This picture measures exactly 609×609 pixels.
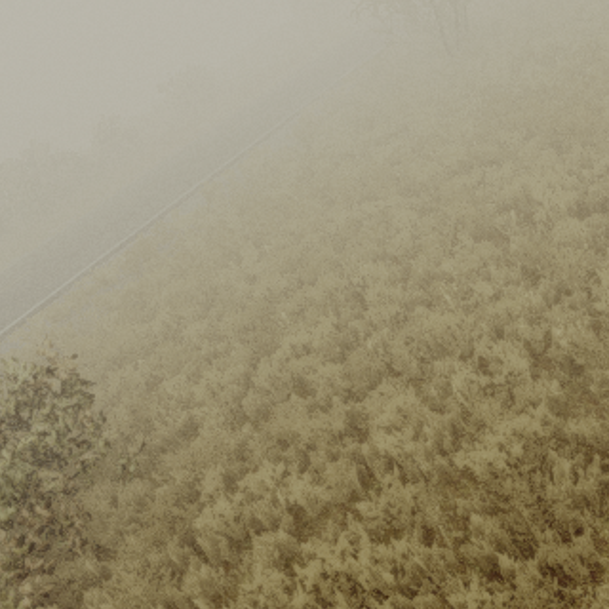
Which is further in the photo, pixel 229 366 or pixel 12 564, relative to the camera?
pixel 229 366

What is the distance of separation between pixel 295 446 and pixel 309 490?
716 millimetres

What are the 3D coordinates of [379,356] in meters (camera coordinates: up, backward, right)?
(-0.60, -7.44, 0.89)

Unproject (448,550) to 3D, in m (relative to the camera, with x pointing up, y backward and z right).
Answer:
(-1.93, -5.07, 1.13)

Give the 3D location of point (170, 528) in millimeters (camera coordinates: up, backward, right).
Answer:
(-2564, -7279, -1578)

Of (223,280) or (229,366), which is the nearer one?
(229,366)

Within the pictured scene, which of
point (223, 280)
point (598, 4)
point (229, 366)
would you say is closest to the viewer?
point (229, 366)

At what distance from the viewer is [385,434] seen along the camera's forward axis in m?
6.26

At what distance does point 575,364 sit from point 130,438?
232 inches

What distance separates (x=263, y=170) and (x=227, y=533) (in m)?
12.6

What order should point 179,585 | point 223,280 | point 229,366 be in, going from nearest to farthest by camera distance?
1. point 179,585
2. point 229,366
3. point 223,280

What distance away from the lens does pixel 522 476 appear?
5.49 meters

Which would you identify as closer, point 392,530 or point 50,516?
point 392,530

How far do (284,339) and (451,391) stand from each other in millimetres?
2411

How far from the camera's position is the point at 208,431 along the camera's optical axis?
315 inches

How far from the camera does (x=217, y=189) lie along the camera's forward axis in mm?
17529

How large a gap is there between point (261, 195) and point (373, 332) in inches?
304

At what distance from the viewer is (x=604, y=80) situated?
11.5m

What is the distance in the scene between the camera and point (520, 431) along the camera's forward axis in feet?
17.9

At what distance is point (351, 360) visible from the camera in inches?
288

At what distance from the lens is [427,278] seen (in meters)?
8.98

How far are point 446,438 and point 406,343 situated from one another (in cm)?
224
